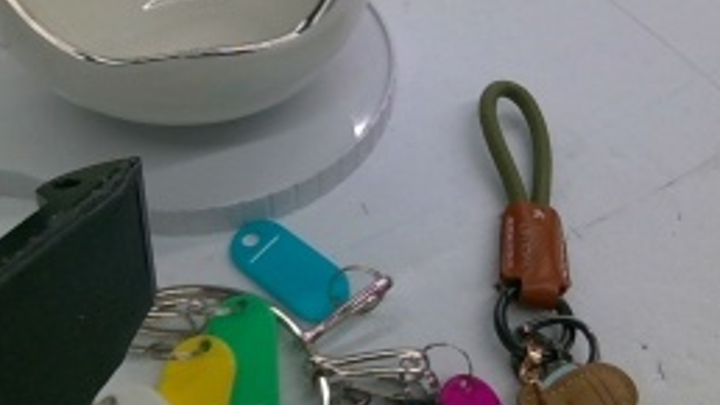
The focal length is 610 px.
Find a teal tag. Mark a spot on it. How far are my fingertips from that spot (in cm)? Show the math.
Where the fingertips would meet: pixel (431, 191), depth ≈ 11.4 cm
Teal tag: pixel (291, 269), depth ≈ 20.9 cm
Ahead = object depth − fingertip depth = 20.9 − 11.4 = 9.5 cm
Right of the fingertips ≈ -4.0 cm
Down from the fingertips ≈ 3.3 cm
Distance = √(ahead² + right² + down²) = √(9.5² + (-4.0)² + 3.3²) = 10.8 cm
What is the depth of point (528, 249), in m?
0.212
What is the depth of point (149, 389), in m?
0.177
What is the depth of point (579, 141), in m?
0.265
